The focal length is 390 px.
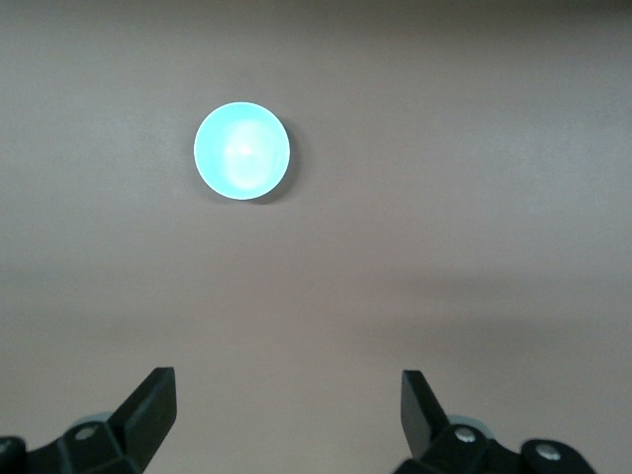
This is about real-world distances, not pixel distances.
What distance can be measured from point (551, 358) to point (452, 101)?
0.384 metres

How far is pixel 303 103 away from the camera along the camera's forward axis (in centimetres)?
51.4

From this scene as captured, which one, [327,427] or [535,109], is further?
[327,427]

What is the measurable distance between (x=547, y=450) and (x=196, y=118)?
52.1 cm

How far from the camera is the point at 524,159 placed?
1.696 ft

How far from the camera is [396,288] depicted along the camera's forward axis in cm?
53.4

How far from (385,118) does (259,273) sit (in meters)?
0.271

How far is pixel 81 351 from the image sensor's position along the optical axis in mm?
550

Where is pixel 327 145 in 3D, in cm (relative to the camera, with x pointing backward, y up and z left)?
(-51.9, 12.3, -1.5)

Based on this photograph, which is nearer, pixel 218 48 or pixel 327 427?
pixel 218 48

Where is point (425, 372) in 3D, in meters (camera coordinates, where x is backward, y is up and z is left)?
(-0.538, -0.191, -0.155)

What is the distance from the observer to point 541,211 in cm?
52.3

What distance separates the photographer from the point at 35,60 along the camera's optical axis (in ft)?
1.676

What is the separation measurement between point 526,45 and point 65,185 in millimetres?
649

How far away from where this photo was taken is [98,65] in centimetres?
51.1

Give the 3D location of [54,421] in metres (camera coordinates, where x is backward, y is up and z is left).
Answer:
(-0.561, -0.272, 0.385)

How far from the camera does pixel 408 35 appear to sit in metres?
0.503

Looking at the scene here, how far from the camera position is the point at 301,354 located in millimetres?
543

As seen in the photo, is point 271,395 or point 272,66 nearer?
point 272,66

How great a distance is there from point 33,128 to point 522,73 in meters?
0.662

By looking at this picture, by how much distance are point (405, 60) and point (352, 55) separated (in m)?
0.071
